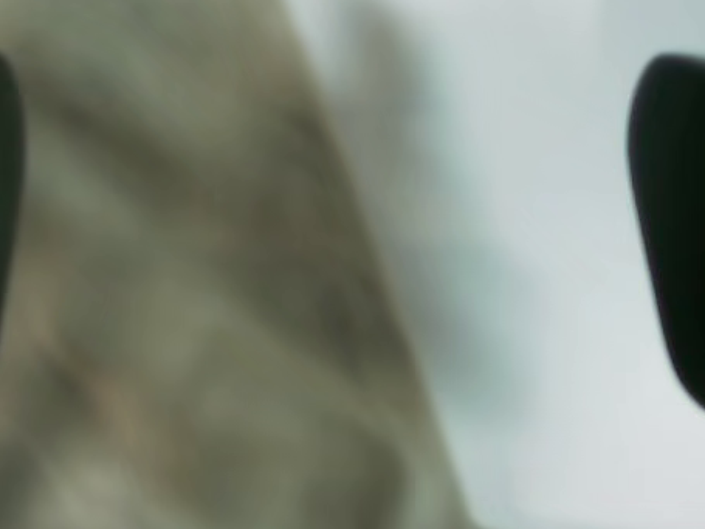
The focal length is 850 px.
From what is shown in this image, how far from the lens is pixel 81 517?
16.9 centimetres

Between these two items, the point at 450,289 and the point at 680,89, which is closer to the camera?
the point at 680,89

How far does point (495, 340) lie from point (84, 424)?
0.08m

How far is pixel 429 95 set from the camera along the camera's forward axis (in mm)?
163

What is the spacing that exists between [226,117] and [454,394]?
2.76 inches

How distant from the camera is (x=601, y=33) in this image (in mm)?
162

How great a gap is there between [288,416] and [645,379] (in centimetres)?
7.0

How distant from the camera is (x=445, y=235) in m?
0.17

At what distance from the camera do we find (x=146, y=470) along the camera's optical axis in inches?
6.64

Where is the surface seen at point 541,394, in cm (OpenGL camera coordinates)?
(3.7, -2.5, -17.1)

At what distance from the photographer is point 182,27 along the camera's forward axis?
16.1 cm

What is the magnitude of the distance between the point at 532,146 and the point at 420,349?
4.5 cm

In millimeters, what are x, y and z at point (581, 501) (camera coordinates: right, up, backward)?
(44, -45, -174)

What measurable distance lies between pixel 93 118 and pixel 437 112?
2.64 inches

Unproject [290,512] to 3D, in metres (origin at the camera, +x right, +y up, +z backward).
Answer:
(-0.012, -0.047, -0.171)

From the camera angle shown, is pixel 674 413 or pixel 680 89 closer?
pixel 680 89

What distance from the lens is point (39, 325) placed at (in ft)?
0.54

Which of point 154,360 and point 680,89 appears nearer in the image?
point 680,89

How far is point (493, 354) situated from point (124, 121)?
85mm

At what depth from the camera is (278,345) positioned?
168mm

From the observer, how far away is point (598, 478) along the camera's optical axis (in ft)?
0.57
